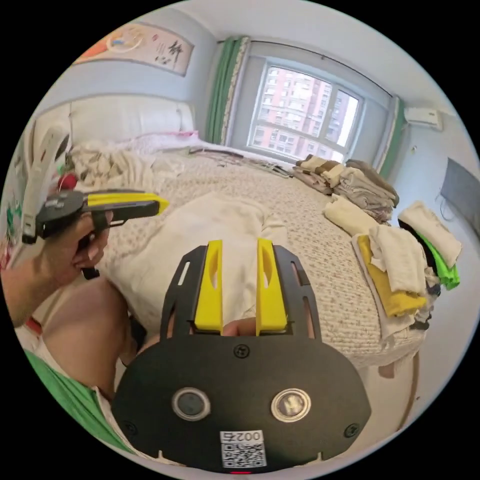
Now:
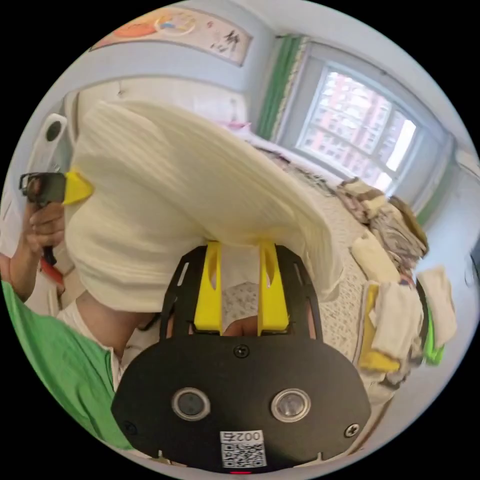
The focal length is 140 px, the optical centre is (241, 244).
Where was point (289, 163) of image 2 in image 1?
[242, 157]
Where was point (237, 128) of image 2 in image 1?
[186, 137]
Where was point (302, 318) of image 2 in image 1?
on the gripper
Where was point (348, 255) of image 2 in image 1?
[324, 219]
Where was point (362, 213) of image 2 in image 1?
[324, 184]
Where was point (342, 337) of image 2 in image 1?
[357, 295]
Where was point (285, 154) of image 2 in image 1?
[237, 151]
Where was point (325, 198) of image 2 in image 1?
[284, 179]
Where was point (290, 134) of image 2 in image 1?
[239, 136]
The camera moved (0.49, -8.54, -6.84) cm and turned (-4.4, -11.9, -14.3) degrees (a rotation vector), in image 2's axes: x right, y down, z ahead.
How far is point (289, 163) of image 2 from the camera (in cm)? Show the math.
In image 1: (242, 157)
Lens distortion: too large to triangulate
Estimated depth ~ 110.4 cm
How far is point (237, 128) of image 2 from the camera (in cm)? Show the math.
In image 1: (186, 137)
Lens distortion: too large to triangulate
Estimated depth ~ 142.5 cm
